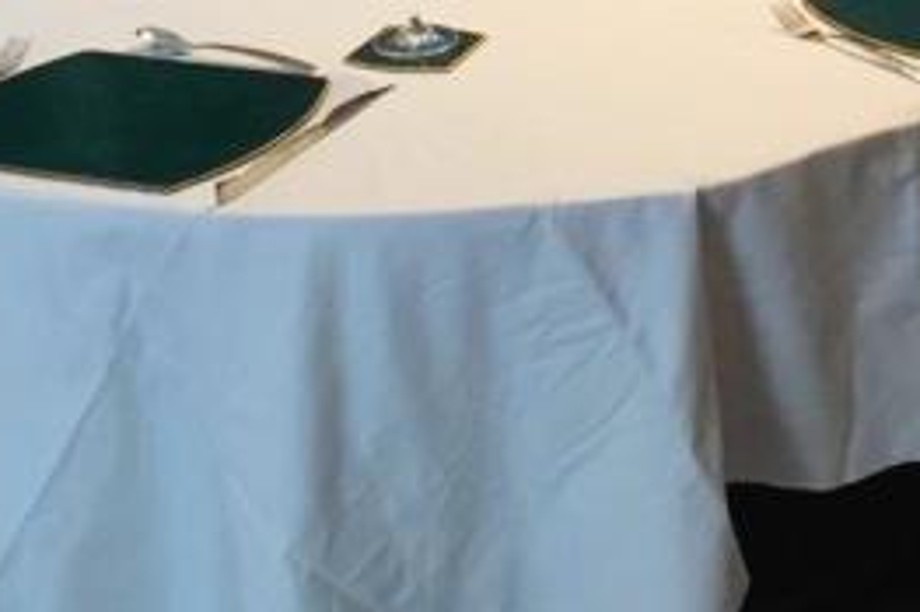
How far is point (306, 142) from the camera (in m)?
1.538
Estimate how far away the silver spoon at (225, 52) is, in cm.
176.4
